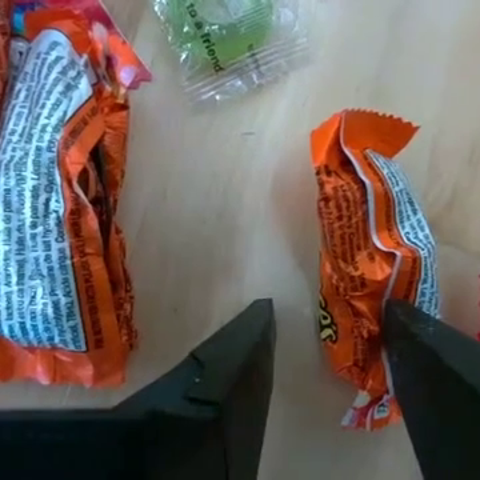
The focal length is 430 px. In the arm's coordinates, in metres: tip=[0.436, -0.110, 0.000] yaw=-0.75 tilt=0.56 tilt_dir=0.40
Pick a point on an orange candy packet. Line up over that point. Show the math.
Orange candy packet: at (375, 307)
Where the gripper would land: (331, 319)
Gap right in the image ≈ 0.007 m
Gap up in the image ≈ 0.003 m
Image right, in the arm's axes = (cos(yaw), sin(yaw)) = (cos(-0.75), sin(-0.75)) = (0.732, -0.682)
Image up, in the arm's axes = (-sin(yaw), cos(yaw)) = (0.682, 0.732)
Move = gap right × image right + gap up × image up = 0.007 × (0.732, -0.682) + 0.003 × (0.682, 0.732) = (0.007, -0.003) m
Target = tip + move = (0.436, -0.110) + (0.007, -0.003) = (0.443, -0.113) m
Length of the move = √(0.007² + (-0.003)²) = 0.008 m
Lined up already (within 0.02 m)? 0.008 < 0.02, so yes
